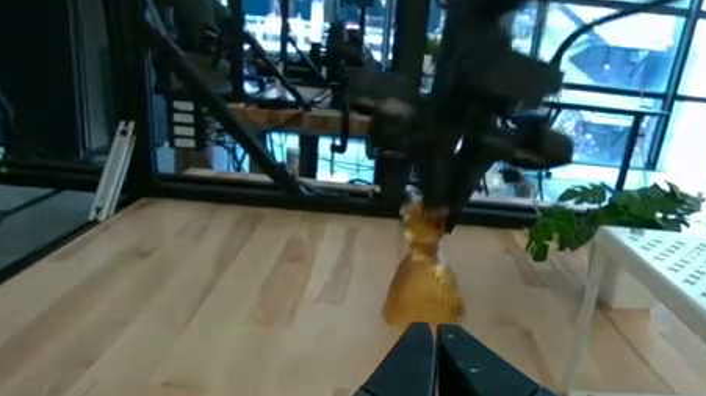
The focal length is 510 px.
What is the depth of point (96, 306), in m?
0.455
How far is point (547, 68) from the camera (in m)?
0.356
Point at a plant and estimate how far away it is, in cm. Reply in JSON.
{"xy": [647, 208], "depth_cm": 48.6}
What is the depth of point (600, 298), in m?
0.566
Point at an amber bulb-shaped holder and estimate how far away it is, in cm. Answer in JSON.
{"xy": [425, 298], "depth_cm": 42.5}
